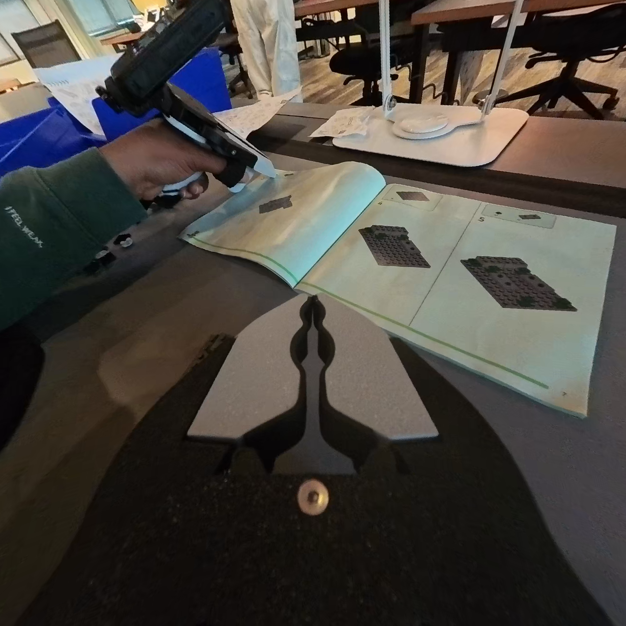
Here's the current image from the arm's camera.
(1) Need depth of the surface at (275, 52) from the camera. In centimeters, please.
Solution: The surface at (275, 52) sits about 147.6 centimeters away.
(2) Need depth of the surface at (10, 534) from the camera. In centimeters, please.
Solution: The surface at (10, 534) sits about 15.5 centimeters away.
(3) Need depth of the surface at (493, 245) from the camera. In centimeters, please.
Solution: The surface at (493, 245) sits about 22.0 centimeters away.
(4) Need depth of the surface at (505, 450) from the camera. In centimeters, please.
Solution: The surface at (505, 450) sits about 6.1 centimeters away.
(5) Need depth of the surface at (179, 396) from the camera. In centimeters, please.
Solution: The surface at (179, 396) sits about 7.4 centimeters away.
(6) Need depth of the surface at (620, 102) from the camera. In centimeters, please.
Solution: The surface at (620, 102) sits about 166.2 centimeters away.
